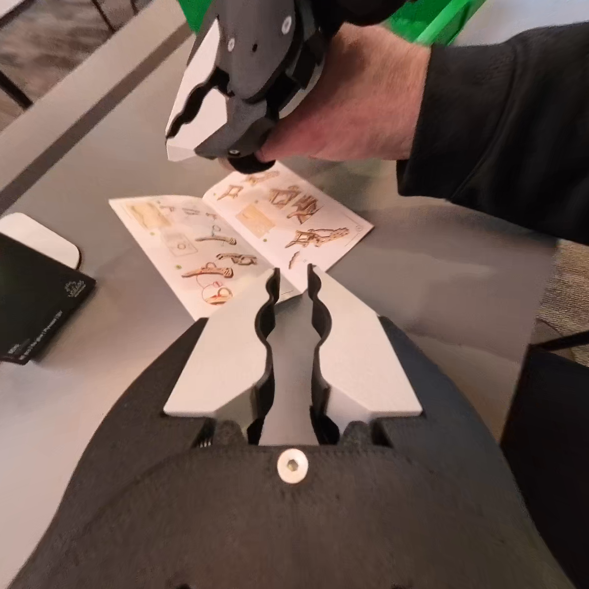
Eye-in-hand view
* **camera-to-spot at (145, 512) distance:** 4.3 centimeters
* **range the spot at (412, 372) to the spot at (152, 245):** 20.0 centimeters
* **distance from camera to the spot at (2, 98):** 201.2 centimeters
